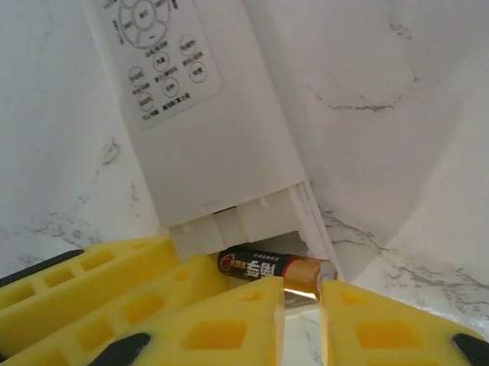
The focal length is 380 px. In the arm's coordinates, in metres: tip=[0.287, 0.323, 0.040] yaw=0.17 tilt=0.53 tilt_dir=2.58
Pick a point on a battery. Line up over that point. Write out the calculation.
Battery: at (303, 273)
Going straight down, the gripper lands at: (310, 288)
Offset right in the image ≈ -0.002 m
Offset up in the image ≈ 0.003 m
Image right, in the arm's axes = (cos(yaw), sin(yaw)) = (cos(0.17), sin(0.17)) = (0.986, 0.169)
Image up, in the arm's axes = (-sin(yaw), cos(yaw)) = (-0.169, 0.986)
Move = offset right × image right + offset up × image up = -0.002 × (0.986, 0.169) + 0.003 × (-0.169, 0.986) = (-0.002, 0.003) m
Goal = tip + move = (0.287, 0.323) + (-0.002, 0.003) = (0.285, 0.326) m
Length of the move = √((-0.002)² + 0.003²) = 0.004 m
Lined up to begin with (within 0.02 m)? 0.004 < 0.02, so yes
